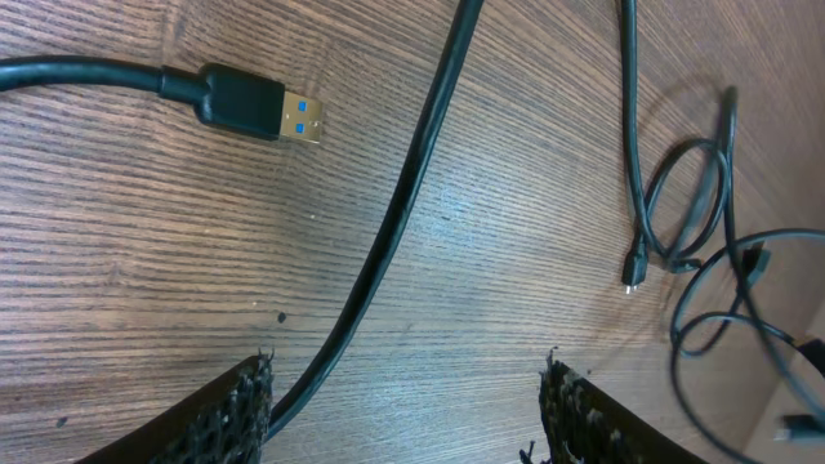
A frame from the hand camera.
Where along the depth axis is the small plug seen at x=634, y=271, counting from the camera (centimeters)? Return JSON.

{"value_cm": 26.3}

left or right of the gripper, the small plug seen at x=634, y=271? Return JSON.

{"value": "right"}

